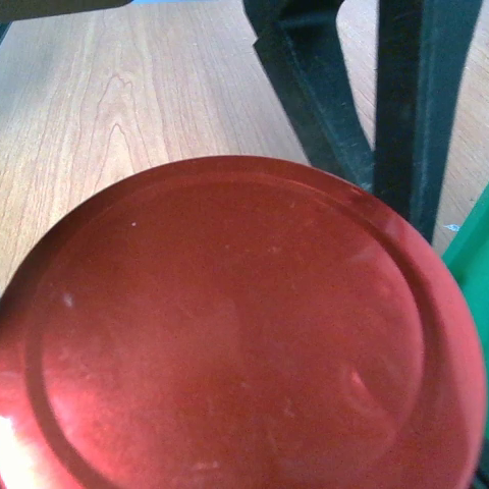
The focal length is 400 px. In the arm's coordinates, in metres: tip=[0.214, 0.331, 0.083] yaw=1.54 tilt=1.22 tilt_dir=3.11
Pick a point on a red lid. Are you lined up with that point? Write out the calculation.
Red lid: pixel (232, 321)
Going straight down, the gripper lands at: (234, 385)
Offset right in the image ≈ -0.001 m
Offset up in the image ≈ -0.014 m, ignoring height (the point only appears above the landing spot because of the viewpoint)
Image right, in the arm's axes = (cos(yaw), sin(yaw)) = (cos(1.54), sin(1.54)) = (0.031, 1.000)
Image up, in the arm's axes = (-sin(yaw), cos(yaw)) = (-1.000, 0.031)
Move = offset right × image right + offset up × image up = -0.001 × (0.031, 1.000) + (-0.014) × (-1.000, 0.031) = (0.014, -0.001) m
New position = tip + move = (0.214, 0.331) + (0.014, -0.001) = (0.228, 0.330) m
Distance to move = √(0.014² + (-0.001)²) = 0.014 m
Lined up (within 0.02 m)? 0.014 < 0.02, so yes
